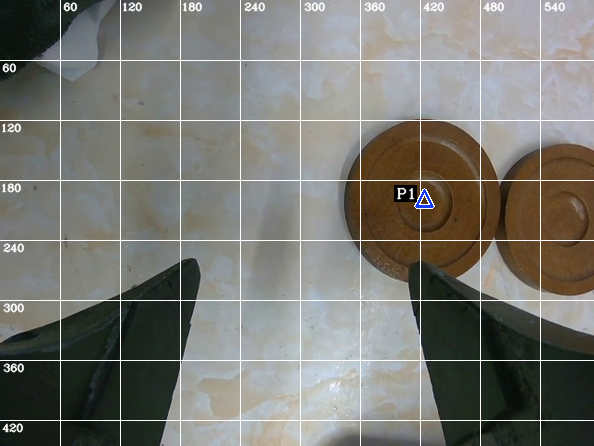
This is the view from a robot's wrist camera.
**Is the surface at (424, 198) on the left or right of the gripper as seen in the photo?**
right

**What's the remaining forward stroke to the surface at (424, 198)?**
8.8 cm

